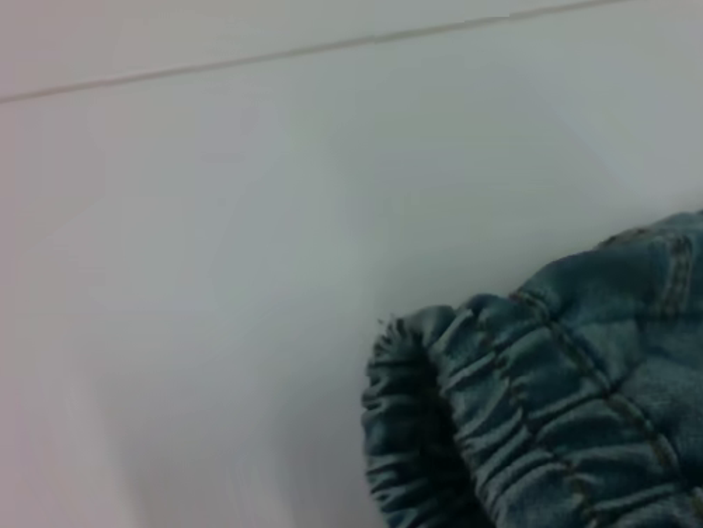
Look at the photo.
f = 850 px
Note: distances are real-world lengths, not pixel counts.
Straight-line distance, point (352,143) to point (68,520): 16 cm.
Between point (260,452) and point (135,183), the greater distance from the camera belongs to point (135,183).
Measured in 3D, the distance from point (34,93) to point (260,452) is 17 cm.
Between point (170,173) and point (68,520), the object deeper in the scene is point (170,173).
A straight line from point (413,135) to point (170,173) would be 9 cm long.
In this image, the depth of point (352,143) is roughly 32 cm.
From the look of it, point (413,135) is 33 cm from the camera.
